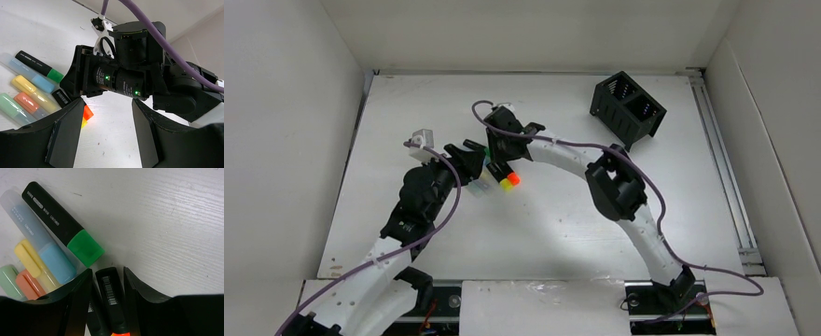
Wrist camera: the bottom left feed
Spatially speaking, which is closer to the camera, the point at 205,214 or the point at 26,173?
the point at 205,214

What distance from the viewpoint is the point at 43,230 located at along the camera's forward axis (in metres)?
0.148

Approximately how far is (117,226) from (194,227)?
73 millimetres

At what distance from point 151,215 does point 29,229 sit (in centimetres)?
12.7

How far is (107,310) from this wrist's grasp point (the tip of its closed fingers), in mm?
44

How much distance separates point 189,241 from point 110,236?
7.8 centimetres

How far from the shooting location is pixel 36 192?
140mm

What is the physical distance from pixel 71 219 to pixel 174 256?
0.110 meters

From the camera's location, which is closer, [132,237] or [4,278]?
[132,237]

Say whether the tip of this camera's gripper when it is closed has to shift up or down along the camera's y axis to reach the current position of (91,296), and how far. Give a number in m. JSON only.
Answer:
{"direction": "down", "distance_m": 0.029}

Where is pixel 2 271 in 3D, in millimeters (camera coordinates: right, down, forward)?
(-135, 23, 167)

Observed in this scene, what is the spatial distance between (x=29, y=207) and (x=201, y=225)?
17.8cm

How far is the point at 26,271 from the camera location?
0.164 meters

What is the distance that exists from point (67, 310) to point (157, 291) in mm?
52

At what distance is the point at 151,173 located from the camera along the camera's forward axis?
4.95 inches

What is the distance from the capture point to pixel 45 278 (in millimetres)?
158

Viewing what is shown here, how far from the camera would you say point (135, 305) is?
6.9 cm

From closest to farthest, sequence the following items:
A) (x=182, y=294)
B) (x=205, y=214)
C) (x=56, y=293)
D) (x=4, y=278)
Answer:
1. (x=56, y=293)
2. (x=205, y=214)
3. (x=182, y=294)
4. (x=4, y=278)

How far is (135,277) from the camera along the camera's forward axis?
11.3 centimetres

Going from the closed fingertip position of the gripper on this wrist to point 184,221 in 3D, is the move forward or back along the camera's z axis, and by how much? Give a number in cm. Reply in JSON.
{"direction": "back", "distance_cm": 2.0}

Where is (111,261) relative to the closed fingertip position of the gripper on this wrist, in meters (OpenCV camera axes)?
(0.004, -0.010, 0.003)

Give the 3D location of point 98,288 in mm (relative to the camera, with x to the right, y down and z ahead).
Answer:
(-17, 41, 162)

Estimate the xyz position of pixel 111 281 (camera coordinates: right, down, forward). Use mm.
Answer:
(-1, 31, 147)

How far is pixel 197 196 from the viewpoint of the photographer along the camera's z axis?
122 millimetres

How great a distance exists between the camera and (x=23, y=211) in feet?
0.478

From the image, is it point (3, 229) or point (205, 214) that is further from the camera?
point (3, 229)

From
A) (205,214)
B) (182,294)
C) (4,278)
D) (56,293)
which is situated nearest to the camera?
(56,293)
